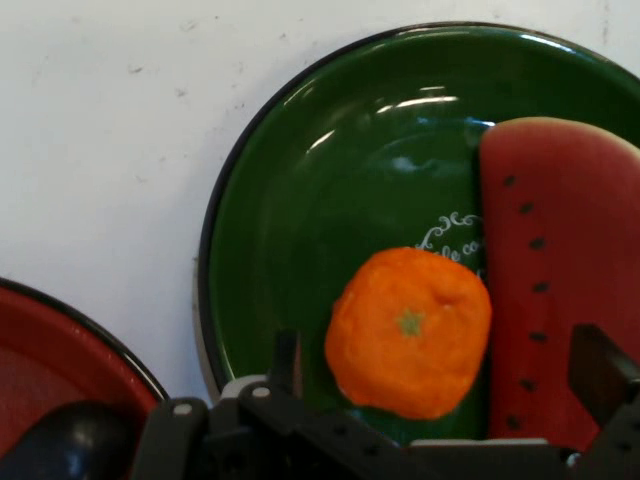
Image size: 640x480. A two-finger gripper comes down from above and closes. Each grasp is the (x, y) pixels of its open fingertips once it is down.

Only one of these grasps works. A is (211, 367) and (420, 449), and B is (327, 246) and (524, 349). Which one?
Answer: B

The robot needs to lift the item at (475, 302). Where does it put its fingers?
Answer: [[326, 271], [483, 412]]

